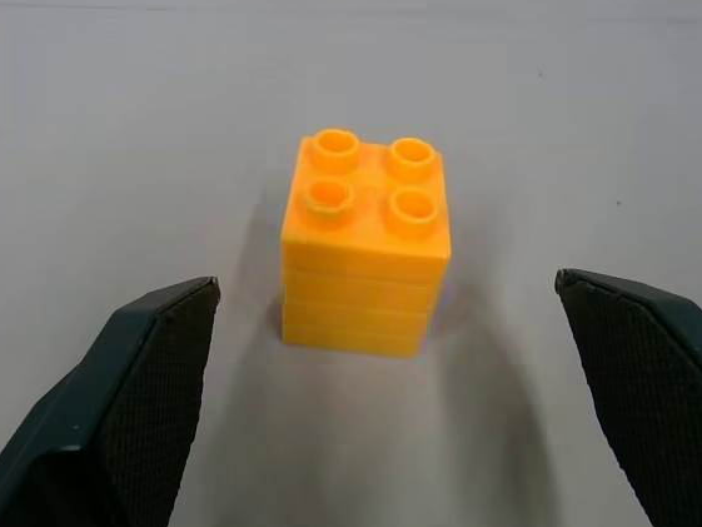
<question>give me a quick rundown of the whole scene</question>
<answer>A yellow-orange toy block, apparently a stack of studded bricks, sits on a plain light grey surface. Two dark gripper fingers with textured inner faces come in from the lower left and right. There are soft shadows around the block and a few tiny dark specks on the surface.</answer>
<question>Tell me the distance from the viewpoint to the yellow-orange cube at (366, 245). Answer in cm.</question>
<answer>9.2 cm</answer>
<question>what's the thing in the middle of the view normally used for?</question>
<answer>It's a toy building brick piece, used for snapping together with others to build things.</answer>
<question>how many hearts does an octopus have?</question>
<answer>An octopus has three hearts.</answer>
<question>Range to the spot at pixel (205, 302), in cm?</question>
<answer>9.5 cm</answer>
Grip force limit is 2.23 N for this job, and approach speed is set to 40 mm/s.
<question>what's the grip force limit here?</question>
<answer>The grip force limit is 2.23 N.</answer>
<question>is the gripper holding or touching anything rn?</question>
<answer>No, nothing</answer>
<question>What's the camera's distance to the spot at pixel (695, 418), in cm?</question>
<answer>6.2 cm</answer>
